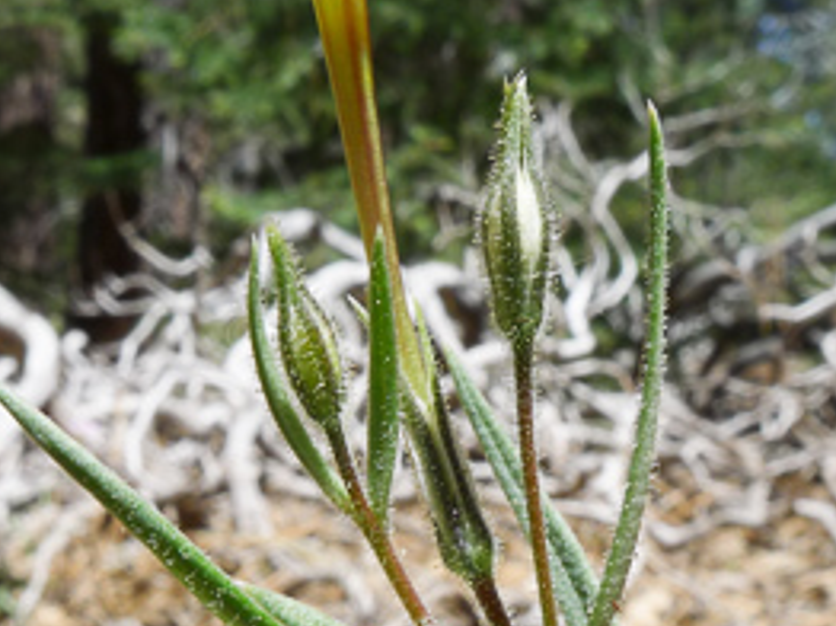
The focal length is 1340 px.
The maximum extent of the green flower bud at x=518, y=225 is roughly 0.5 inches.
